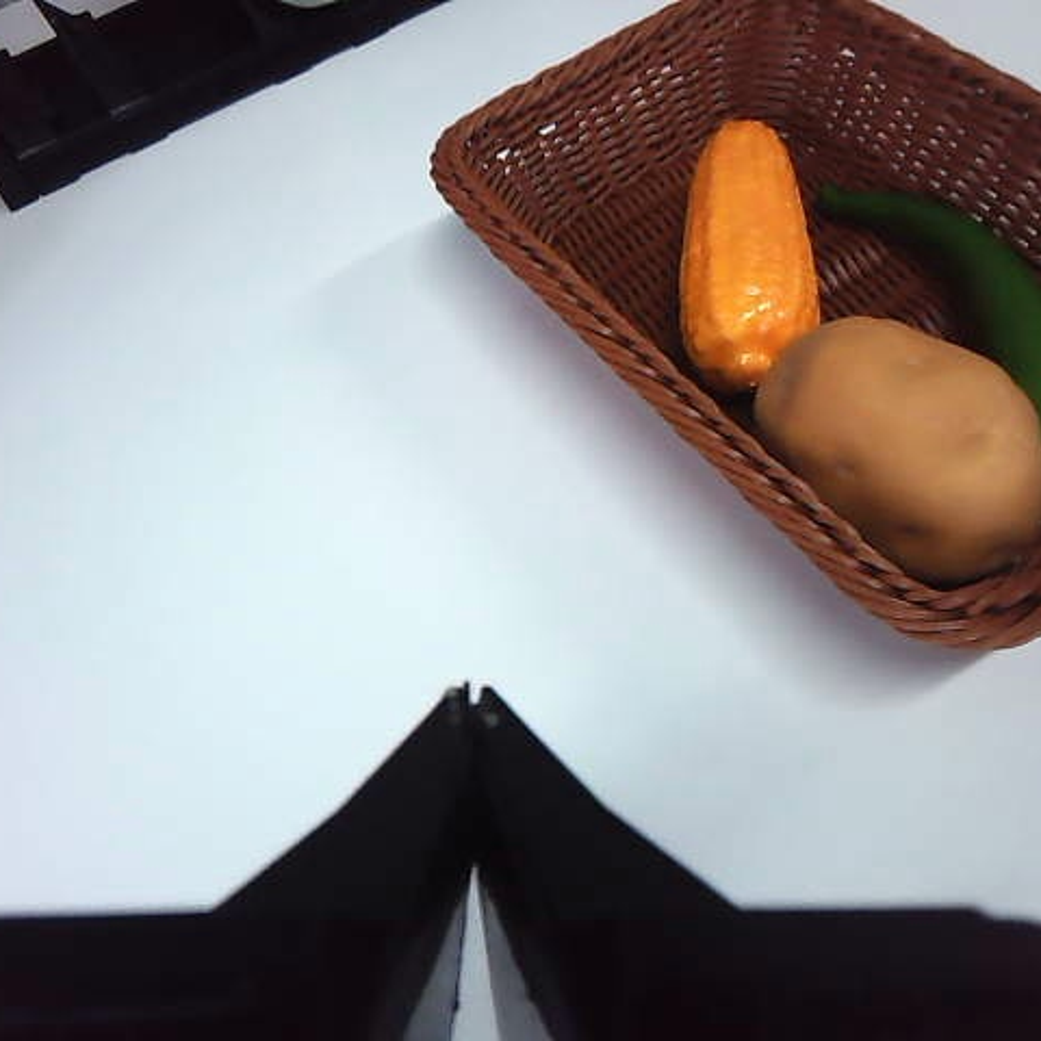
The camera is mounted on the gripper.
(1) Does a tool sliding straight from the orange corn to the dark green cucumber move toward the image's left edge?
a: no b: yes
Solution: a: no
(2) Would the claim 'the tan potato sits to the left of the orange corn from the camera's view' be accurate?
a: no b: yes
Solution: a: no
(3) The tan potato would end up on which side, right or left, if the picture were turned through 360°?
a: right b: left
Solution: a: right
